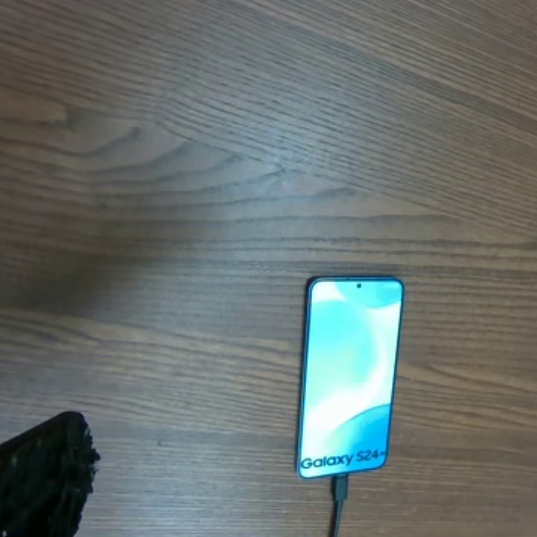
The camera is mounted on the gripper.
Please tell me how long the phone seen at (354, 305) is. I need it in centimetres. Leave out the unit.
15.7
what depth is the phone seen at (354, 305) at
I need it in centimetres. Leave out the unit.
35.7
